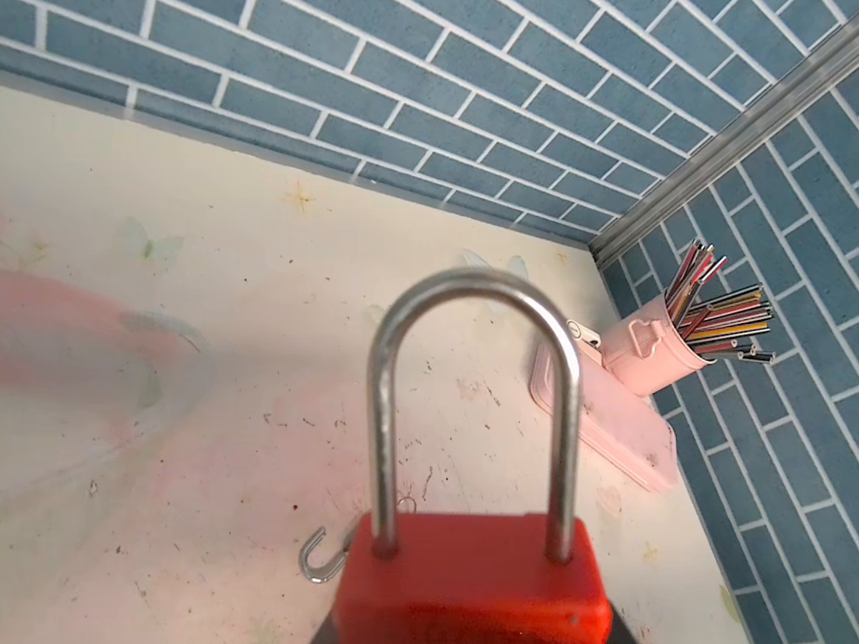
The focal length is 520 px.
- Compared with the pink cup at (648, 356), which side is the red padlock at (471, 618) on in the image, left or right?
= left
- Taking the shackle at (414, 300) as the starting point, is the red padlock at (471, 618) up or down in the frame?
= down
- I'm trying to figure out the layout here. Is the shackle at (414, 300) on the left or the right of the pink cup at (648, 356) in the photo?
= left
- Does the pink cup at (648, 356) span more than 200 mm in width?
= no
